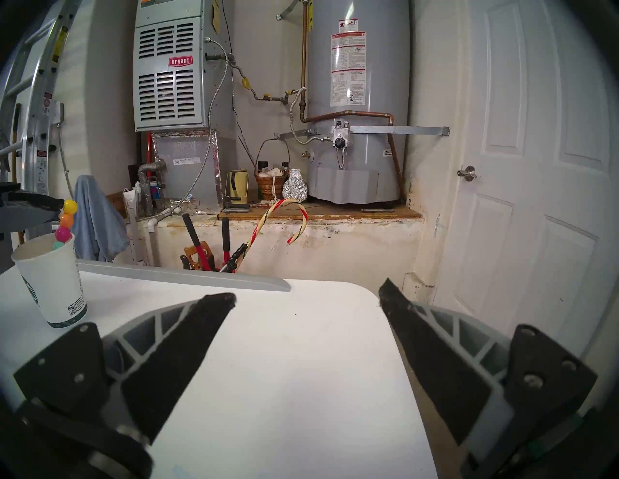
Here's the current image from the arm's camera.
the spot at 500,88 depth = 0.74 metres
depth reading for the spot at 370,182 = 1.26 metres
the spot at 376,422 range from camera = 0.15 metres
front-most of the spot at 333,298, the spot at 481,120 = the spot at 333,298
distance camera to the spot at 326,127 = 1.27 metres
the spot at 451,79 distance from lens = 0.98 metres
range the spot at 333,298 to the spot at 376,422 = 0.15 metres
